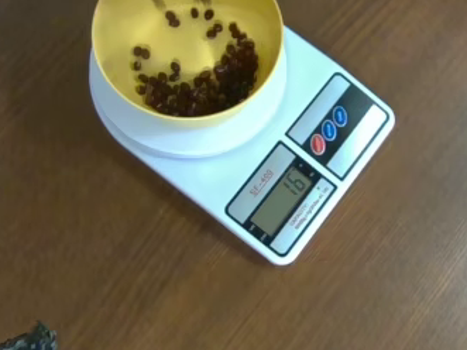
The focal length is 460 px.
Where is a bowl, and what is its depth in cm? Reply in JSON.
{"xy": [129, 17], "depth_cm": 31.4}
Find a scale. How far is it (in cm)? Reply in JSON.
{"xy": [267, 167], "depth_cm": 33.7}
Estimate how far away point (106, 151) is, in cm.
35.4
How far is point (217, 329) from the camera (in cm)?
33.1
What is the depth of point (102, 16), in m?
0.290
